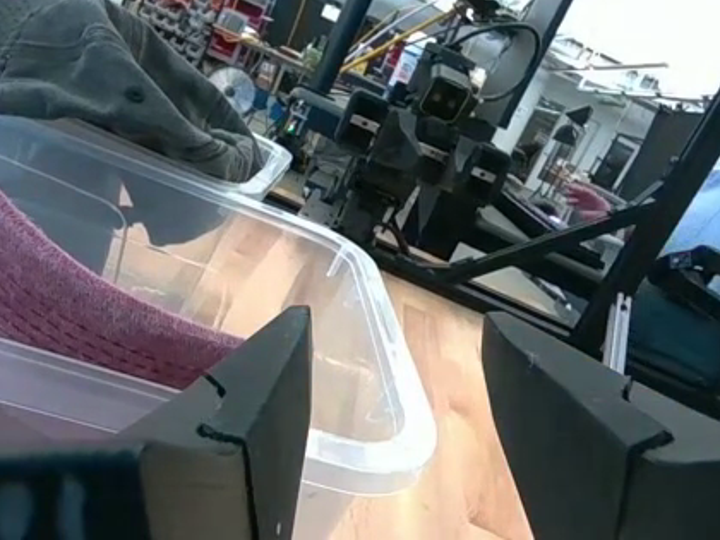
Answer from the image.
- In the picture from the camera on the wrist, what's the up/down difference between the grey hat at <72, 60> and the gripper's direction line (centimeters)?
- Up 4.4 centimeters
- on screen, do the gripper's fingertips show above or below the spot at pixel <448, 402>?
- Above
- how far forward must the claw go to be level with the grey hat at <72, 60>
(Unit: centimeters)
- 21.0 centimeters
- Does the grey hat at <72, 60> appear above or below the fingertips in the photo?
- Above
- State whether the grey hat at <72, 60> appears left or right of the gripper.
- Left
